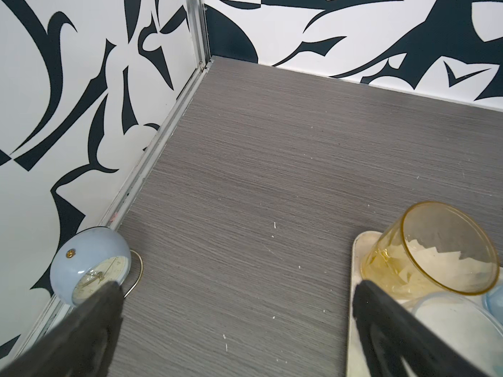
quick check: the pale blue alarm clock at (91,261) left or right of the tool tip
Left

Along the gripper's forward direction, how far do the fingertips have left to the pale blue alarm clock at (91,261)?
13.9 cm

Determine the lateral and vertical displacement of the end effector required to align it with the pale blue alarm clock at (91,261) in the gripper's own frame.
16.3 cm left, then 13.7 cm down

